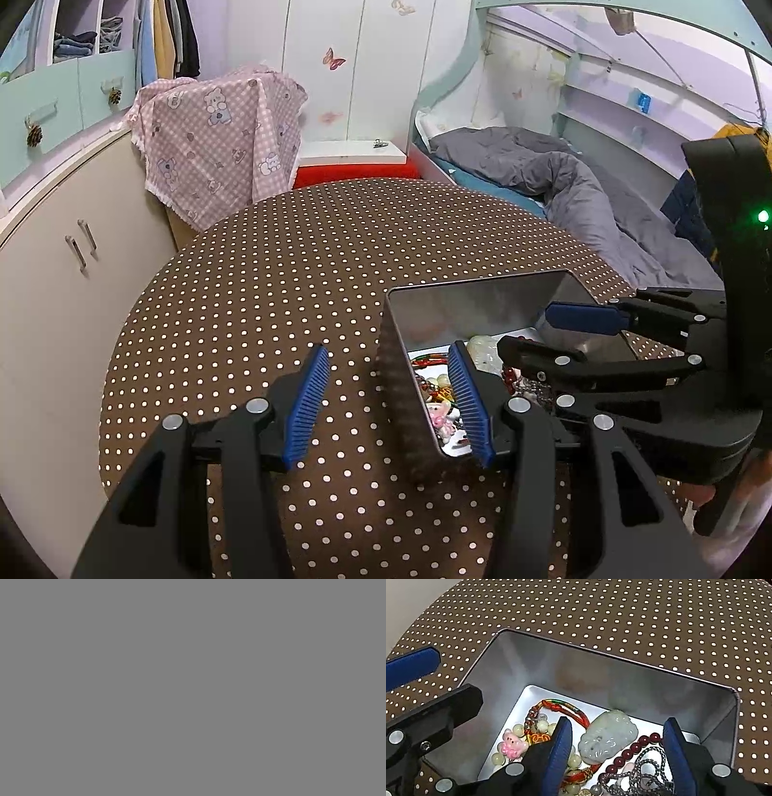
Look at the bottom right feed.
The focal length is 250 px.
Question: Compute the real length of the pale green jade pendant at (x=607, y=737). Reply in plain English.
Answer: Estimated 1.7 in.

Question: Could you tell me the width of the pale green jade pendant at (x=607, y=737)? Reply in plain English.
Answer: About 1.1 in across.

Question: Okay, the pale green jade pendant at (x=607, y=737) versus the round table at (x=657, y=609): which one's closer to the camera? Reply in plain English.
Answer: The pale green jade pendant is nearer the lens.

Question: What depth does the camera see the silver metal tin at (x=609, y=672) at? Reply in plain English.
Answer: The camera is 5.6 in from the silver metal tin at (x=609, y=672).

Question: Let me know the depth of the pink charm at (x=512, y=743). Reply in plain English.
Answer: It's about 5.9 in away.

